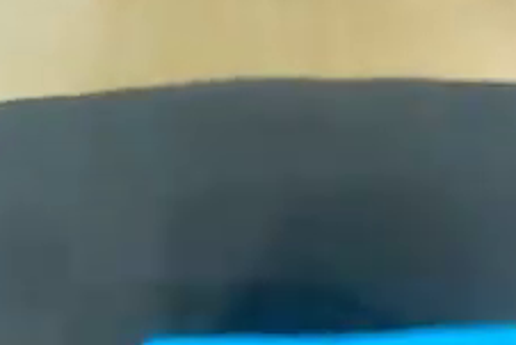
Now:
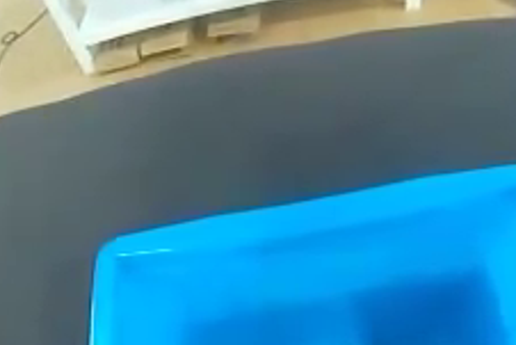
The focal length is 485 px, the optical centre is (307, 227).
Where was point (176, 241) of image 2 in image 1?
out of view
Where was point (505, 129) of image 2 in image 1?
[508, 215]
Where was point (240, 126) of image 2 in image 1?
[261, 168]
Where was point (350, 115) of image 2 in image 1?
[368, 175]
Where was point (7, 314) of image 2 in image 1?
[29, 325]
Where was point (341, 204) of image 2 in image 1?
[356, 341]
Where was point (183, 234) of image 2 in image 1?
out of view
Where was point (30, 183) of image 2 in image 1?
[46, 188]
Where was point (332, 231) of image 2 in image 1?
out of view
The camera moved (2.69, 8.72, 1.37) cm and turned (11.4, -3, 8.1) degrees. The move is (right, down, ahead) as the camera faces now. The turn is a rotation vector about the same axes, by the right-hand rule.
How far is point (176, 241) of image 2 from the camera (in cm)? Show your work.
In image 1: out of view, so can't triangulate
Depth by eye ≈ 16.5 cm
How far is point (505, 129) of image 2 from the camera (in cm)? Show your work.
In image 1: (508, 215)
Lens distortion: too large to triangulate
Depth by eye ≈ 26.3 cm
